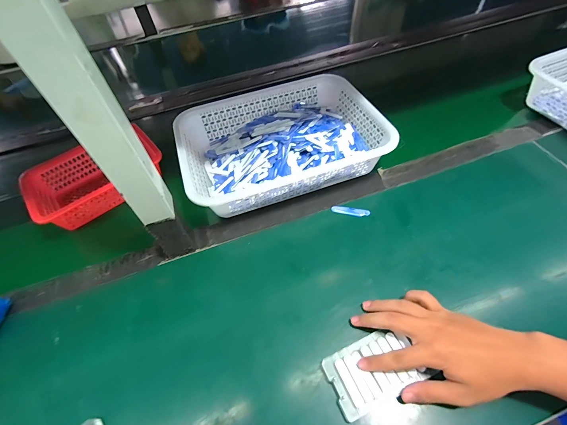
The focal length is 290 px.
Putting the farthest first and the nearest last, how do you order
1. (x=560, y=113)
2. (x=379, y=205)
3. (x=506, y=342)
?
(x=560, y=113)
(x=379, y=205)
(x=506, y=342)

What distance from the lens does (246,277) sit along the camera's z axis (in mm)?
422

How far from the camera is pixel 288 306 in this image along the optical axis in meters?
0.397

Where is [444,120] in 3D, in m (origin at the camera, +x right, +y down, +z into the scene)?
(0.368, -0.210, 0.658)

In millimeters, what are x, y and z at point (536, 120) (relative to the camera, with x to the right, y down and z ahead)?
(532, -193, 605)

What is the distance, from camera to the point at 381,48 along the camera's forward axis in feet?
2.775

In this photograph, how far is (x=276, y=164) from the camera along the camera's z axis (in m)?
0.519

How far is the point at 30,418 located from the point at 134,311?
15.2 cm

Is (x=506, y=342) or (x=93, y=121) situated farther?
(x=506, y=342)

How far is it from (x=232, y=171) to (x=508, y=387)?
1.598 ft

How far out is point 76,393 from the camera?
0.355 metres

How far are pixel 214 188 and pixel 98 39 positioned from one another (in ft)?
4.258

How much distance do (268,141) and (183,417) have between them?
1.476ft

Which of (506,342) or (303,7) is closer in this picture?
(506,342)

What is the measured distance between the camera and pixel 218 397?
0.345m

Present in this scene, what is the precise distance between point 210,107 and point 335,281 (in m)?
0.418

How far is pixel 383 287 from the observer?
0.404 meters

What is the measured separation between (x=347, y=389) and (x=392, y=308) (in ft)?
0.352

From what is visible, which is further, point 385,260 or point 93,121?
point 385,260

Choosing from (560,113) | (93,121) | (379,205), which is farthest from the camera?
(560,113)

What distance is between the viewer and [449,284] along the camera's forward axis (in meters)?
0.410

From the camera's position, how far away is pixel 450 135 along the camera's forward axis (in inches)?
26.13

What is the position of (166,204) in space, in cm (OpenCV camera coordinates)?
(-15.0, -1.0, 37.1)
